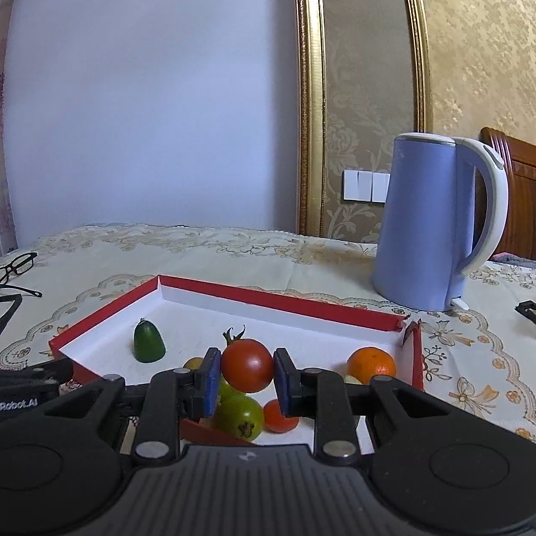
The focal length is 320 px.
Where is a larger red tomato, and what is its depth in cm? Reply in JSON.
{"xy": [246, 360], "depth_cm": 13.0}
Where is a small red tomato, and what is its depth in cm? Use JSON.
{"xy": [275, 423], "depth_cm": 20.7}
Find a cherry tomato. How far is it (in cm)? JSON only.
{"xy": [239, 416], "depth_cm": 19.6}
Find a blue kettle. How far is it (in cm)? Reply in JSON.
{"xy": [426, 256], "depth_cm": 35.9}
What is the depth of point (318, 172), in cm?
85.6
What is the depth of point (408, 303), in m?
0.389
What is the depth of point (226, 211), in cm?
103.1
